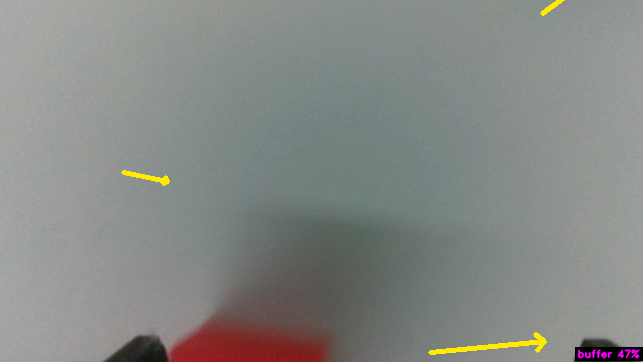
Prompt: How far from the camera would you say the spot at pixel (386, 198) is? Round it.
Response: I'd estimate 26 centimetres.

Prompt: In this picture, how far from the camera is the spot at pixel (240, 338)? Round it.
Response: Around 25 centimetres.

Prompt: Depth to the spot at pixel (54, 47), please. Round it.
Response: Somewhere near 27 centimetres.

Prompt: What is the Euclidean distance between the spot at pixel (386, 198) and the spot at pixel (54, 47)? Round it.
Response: Best guess: 14 centimetres.

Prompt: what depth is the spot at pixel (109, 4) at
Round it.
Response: Somewhere near 27 centimetres.

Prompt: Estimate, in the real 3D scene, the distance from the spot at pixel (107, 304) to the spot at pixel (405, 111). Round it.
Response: About 14 centimetres apart.

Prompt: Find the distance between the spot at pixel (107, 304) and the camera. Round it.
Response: Depth: 26 centimetres.

